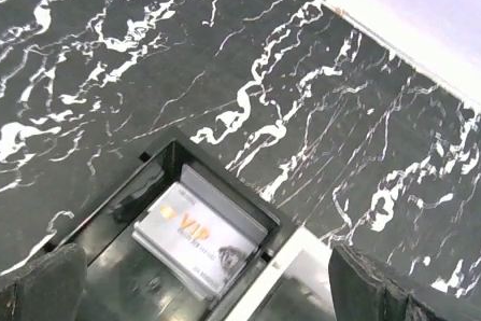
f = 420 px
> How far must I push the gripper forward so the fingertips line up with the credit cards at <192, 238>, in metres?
The credit cards at <192, 238> is 0.119 metres ahead.
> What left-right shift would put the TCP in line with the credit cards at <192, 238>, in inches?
Maybe 0.8 inches left.
